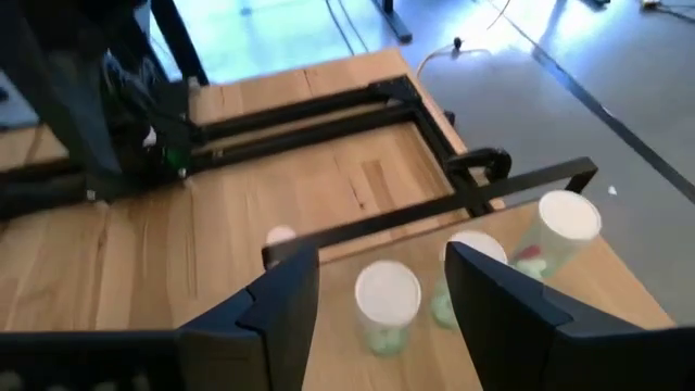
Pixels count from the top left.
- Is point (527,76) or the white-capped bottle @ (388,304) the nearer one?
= white-capped bottle @ (388,304)
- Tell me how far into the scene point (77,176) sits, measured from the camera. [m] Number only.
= 0.438
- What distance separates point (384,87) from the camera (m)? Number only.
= 0.512
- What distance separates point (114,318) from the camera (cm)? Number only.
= 34.9
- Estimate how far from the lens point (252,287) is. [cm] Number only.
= 7.5
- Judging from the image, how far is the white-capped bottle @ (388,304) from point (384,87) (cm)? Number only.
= 42.6
